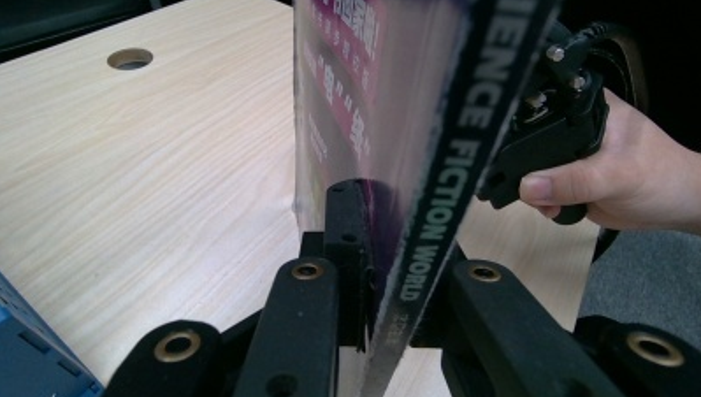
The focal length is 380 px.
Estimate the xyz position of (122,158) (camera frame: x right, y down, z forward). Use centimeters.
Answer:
(-20.5, -3.5, 33.3)

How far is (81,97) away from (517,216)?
44.5 centimetres

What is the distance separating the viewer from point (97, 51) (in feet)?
1.44

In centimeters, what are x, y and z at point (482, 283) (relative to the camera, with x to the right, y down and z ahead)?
(2.5, 1.6, 7.2)

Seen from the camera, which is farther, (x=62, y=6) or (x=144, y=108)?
(x=62, y=6)

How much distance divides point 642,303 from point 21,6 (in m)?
1.75

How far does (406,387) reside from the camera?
236 millimetres

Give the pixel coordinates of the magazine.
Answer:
[390,116]

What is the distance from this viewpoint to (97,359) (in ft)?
0.73

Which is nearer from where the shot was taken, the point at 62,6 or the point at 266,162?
the point at 266,162

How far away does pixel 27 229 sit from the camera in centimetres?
27.4

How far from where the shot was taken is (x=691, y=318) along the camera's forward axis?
3.424 ft

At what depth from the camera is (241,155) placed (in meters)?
0.35

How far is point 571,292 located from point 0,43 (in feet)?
3.71

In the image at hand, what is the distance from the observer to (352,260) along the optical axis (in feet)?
0.27

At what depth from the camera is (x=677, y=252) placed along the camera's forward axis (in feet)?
3.93

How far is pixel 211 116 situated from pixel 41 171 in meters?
0.15
